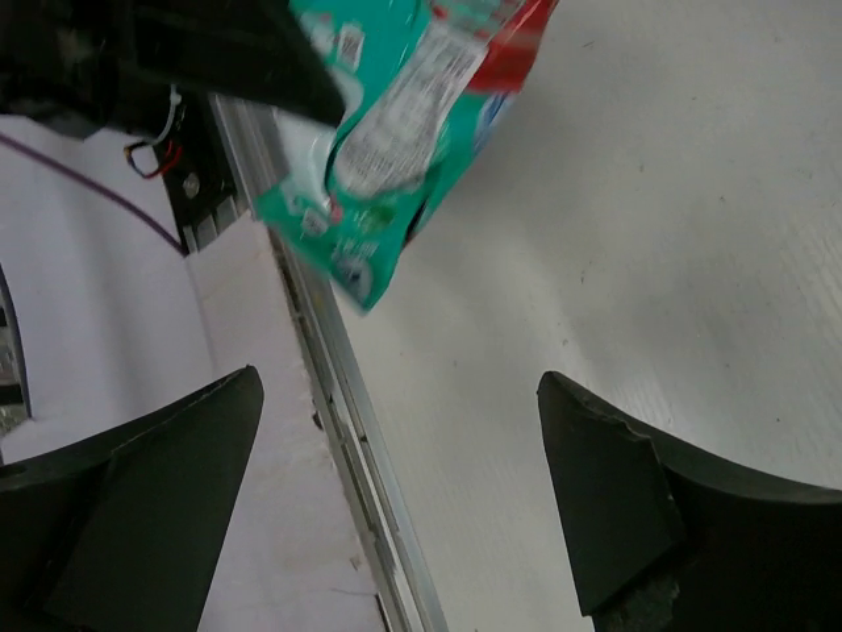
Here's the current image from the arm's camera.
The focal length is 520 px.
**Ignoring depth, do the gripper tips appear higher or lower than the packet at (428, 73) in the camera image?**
In the camera image, the gripper tips appear lower than the packet at (428, 73).

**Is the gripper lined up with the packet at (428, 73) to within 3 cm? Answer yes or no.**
no

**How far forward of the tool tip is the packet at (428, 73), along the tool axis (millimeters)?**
The packet at (428, 73) is 70 mm ahead.

